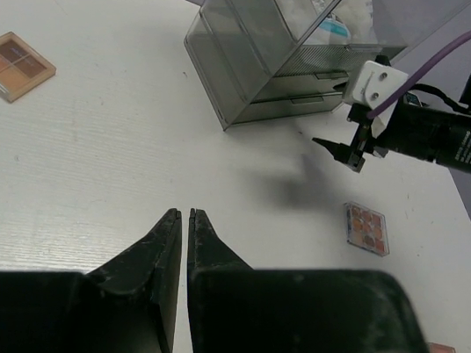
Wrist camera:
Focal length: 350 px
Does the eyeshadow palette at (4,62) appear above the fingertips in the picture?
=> Yes
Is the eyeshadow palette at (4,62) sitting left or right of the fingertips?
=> Left
